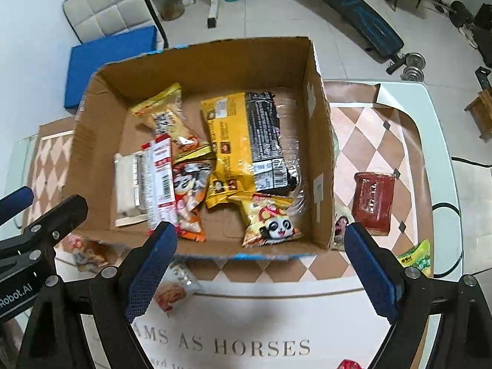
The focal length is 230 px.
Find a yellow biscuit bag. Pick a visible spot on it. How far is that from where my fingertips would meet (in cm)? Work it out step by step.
Where the fingertips would meet: pixel (257, 226), depth ≈ 12.9 cm
Yellow biscuit bag: pixel (243, 124), depth ≈ 31.2 cm
Ahead = object depth − fingertip depth = 31.2 − 12.9 = 18.3 cm
Right of the fingertips ≈ -1.7 cm
Down from the fingertips ≈ -9.0 cm
Total distance = √(ahead² + right² + down²) = √(18.3² + (-1.7)² + (-9.0)²) = 20.5 cm
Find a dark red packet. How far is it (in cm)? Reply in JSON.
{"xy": [373, 193], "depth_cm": 30.7}
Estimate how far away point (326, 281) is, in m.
0.29
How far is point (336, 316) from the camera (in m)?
0.27
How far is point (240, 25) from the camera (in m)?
1.50
